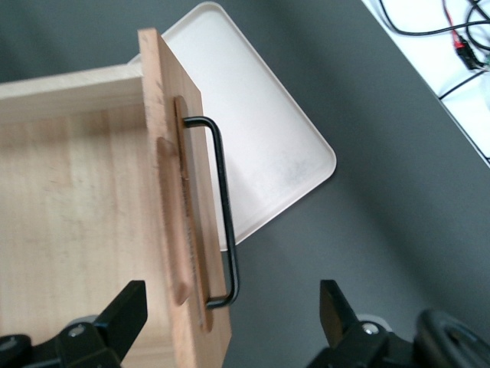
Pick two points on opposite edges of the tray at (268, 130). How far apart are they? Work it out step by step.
True size ≈ 38.6 cm
Opposite edges: (165, 31), (291, 205)
Size in pixels = √((291 − 165)² + (205 − 31)²) = 215 px
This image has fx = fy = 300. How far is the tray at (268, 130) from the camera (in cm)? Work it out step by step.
Depth = focal length × true size ÷ size in pixels = 300 × 38.6 ÷ 215 = 53.9 cm
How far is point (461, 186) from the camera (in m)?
0.471
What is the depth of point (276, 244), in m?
0.507
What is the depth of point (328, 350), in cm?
8.0
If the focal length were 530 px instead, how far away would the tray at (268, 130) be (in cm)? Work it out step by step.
Depth = focal length × true size ÷ size in pixels = 530 × 38.6 ÷ 215 = 95.2 cm
